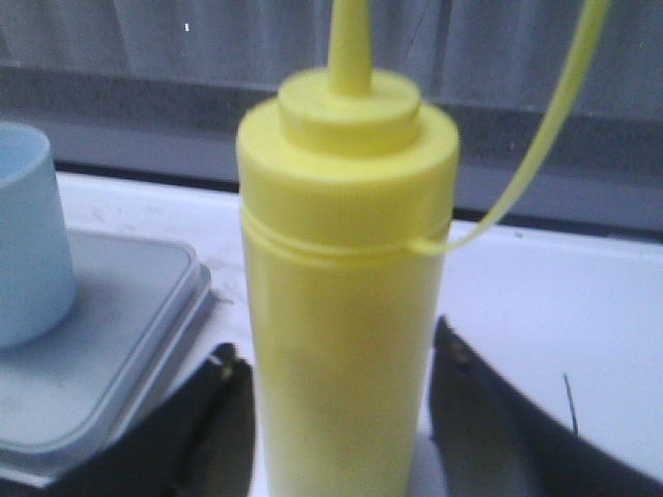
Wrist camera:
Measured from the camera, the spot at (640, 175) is 36.4 cm away.
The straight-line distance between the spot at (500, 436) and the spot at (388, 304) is 5.5 cm.
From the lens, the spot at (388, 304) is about 12.7 cm away.
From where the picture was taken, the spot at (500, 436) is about 7.4 cm away.
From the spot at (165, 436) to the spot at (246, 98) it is 34.6 cm.
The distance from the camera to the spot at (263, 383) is 9.1 cm.
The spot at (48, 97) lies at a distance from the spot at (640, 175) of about 46.4 cm.
